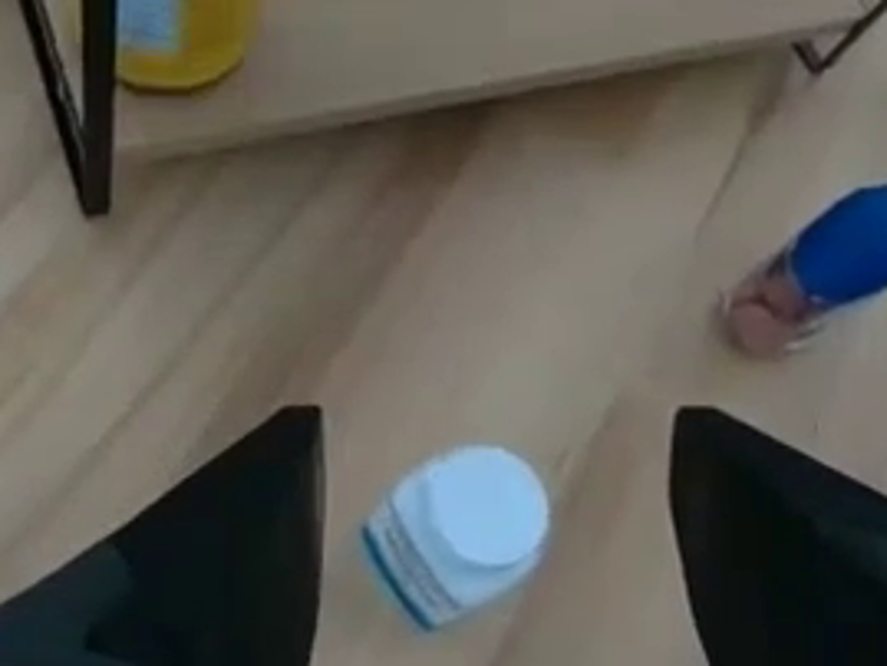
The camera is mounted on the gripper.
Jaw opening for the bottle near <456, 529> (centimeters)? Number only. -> 4.9
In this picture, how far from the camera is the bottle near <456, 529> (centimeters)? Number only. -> 33.3
